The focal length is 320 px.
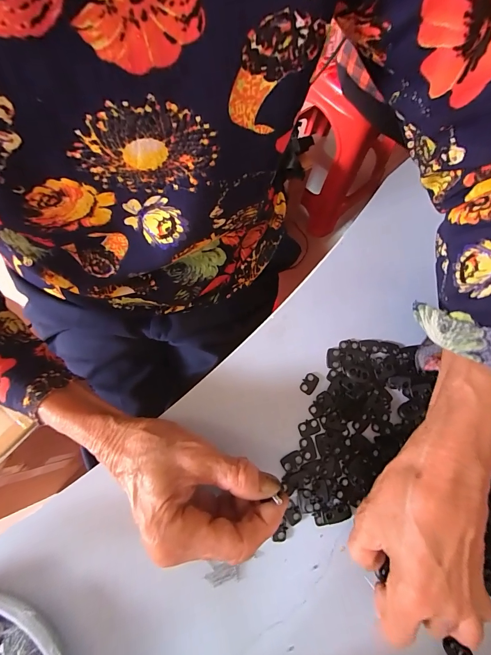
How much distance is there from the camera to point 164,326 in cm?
41.0

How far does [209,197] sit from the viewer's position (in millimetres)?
241

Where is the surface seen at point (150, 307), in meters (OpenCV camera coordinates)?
(-0.114, -0.024, 0.386)

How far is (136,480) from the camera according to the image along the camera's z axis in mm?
197

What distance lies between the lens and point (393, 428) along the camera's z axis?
0.275m

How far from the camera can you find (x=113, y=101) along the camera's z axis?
0.556 feet

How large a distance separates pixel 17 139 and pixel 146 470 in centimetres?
20.3

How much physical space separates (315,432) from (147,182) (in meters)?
0.235

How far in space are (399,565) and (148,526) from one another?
151 mm

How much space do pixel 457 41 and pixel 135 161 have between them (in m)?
0.184

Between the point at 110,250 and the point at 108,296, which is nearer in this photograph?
the point at 110,250

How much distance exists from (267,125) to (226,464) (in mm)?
219

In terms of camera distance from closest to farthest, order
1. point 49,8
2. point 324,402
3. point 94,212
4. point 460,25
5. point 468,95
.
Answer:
point 49,8, point 460,25, point 468,95, point 94,212, point 324,402

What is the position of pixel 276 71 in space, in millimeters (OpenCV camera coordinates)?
(17, -141, 176)

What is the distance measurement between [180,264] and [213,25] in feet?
0.697

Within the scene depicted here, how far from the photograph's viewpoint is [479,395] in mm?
196

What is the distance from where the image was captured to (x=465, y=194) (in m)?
0.226

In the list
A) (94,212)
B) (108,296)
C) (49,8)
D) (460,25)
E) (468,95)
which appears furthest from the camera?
(108,296)

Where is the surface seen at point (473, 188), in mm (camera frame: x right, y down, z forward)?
(156, -95, 219)

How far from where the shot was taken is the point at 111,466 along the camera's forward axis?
0.213 metres

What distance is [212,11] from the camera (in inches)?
5.85

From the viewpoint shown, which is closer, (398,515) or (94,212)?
(398,515)
